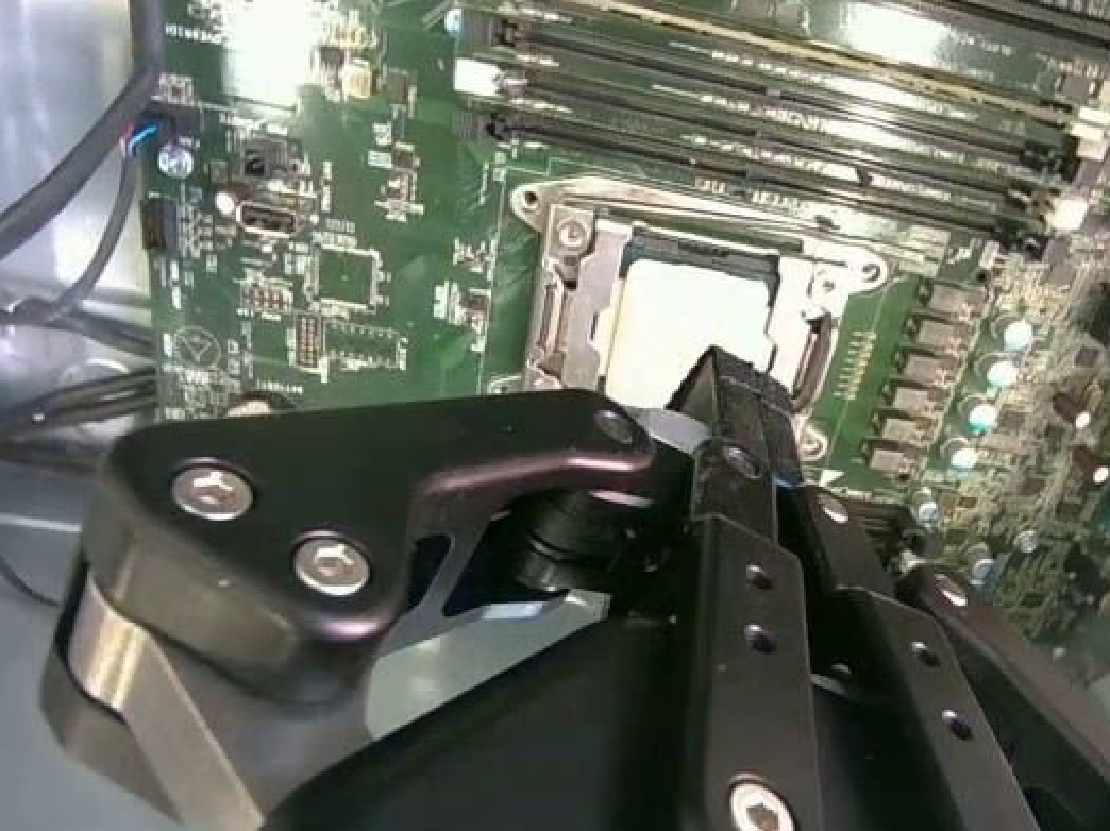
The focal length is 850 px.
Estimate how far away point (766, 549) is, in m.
0.102
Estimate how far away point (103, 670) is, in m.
0.073
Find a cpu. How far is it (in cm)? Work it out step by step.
Pixel: (683, 324)
Edge pixels: (613, 328), (765, 349)
Apparent size = √((765 − 613)² + (349 − 328)²) = 153 px
True size ≈ 4.2 cm
Distance from the camera = focal length × true size ÷ apparent size = 850 × 4.2 ÷ 153 = 23.3 cm
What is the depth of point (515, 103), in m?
0.206
